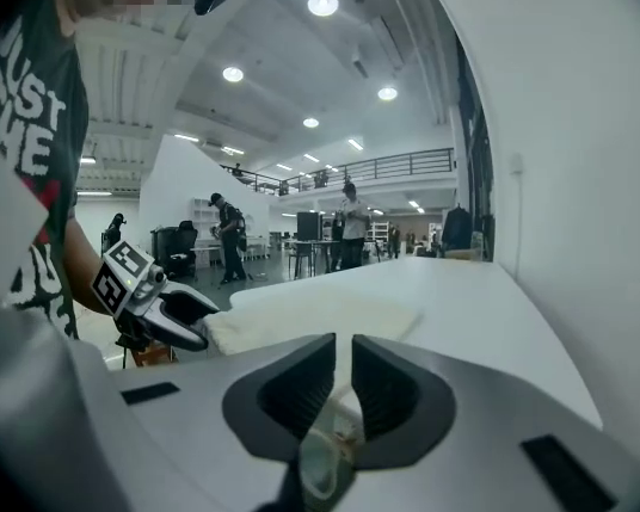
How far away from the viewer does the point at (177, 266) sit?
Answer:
The camera is 11.2 ft from the point at (177, 266).
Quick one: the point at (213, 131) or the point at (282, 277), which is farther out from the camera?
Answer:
the point at (213, 131)
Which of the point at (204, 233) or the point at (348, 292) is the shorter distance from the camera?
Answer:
The point at (348, 292) is closest.
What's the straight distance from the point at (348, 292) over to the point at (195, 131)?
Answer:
Straight line: 35.9 ft.
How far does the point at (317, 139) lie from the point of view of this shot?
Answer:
24.1 ft from the camera.
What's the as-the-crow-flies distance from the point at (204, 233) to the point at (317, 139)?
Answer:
Estimated: 20.5 ft.
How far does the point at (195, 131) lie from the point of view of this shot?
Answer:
I'd estimate 22.6 ft.
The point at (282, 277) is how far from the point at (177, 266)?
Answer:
My estimate is 7.7 ft.
